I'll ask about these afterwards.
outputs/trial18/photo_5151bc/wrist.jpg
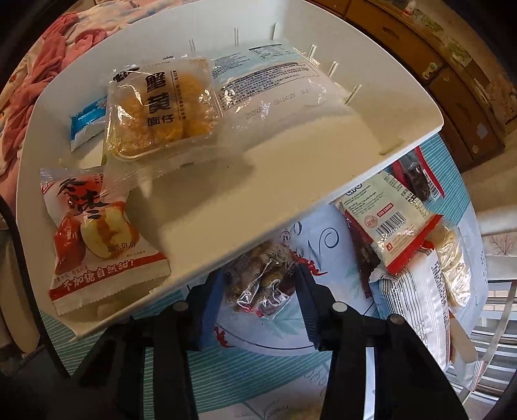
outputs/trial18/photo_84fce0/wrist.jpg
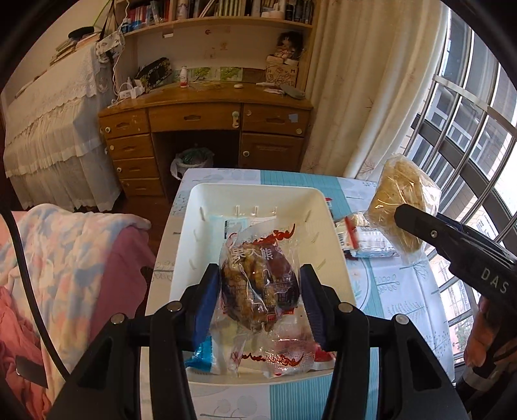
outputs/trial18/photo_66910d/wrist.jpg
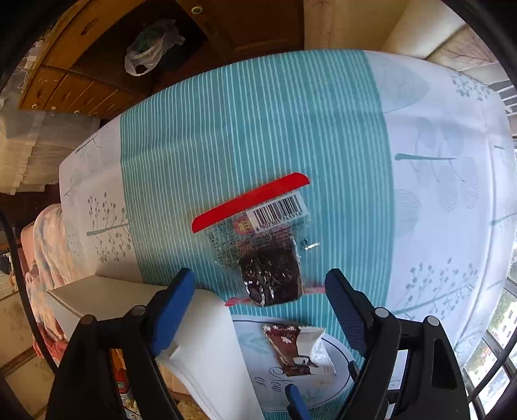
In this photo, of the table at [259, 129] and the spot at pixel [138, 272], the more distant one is the spot at pixel [138, 272].
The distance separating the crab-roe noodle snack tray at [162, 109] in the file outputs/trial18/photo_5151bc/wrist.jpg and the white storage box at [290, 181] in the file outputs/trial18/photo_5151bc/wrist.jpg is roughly 113 mm.
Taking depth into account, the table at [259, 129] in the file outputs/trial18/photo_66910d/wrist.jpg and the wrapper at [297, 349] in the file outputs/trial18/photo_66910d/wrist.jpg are 171 mm apart.
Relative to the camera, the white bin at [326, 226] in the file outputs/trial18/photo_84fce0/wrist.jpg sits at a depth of 338 mm.
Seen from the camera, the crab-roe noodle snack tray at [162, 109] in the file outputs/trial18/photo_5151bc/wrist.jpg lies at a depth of 111 mm.
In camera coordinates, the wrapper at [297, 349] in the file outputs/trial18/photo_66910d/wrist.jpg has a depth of 136 mm.
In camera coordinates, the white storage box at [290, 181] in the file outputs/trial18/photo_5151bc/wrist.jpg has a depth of 159 mm.
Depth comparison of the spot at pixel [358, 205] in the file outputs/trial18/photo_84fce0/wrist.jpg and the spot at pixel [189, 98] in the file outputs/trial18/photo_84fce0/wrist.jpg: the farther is the spot at pixel [189, 98] in the file outputs/trial18/photo_84fce0/wrist.jpg.
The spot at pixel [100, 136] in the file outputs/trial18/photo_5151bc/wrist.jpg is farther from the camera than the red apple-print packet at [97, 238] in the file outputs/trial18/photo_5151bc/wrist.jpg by 63 mm.
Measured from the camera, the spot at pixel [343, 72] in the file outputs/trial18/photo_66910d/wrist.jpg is 105 mm away.
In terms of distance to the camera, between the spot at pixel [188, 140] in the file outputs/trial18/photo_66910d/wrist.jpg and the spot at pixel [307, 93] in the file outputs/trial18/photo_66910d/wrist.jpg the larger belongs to the spot at pixel [188, 140] in the file outputs/trial18/photo_66910d/wrist.jpg.
